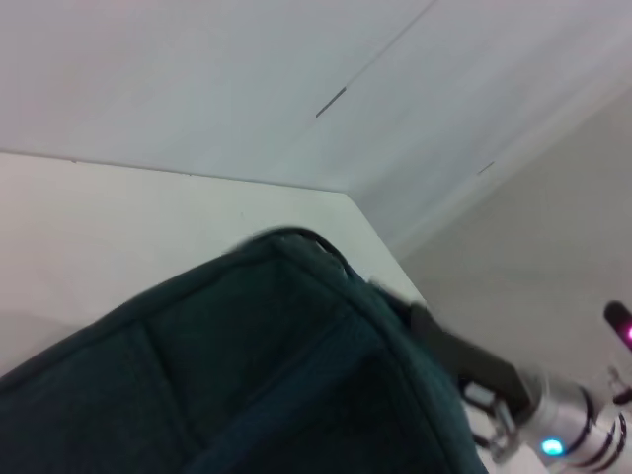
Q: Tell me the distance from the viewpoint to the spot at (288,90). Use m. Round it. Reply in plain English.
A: The spot at (288,90) lies at roughly 0.54 m from the camera.
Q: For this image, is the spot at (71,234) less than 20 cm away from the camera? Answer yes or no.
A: No
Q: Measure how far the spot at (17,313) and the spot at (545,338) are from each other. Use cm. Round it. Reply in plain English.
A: distance from the spot at (17,313) to the spot at (545,338) is roughly 153 cm
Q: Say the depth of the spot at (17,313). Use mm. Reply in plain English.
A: From the lens, the spot at (17,313) is about 334 mm away.
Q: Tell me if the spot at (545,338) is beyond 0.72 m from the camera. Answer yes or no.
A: Yes
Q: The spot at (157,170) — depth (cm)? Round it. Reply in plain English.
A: From the lens, the spot at (157,170) is about 53 cm away.
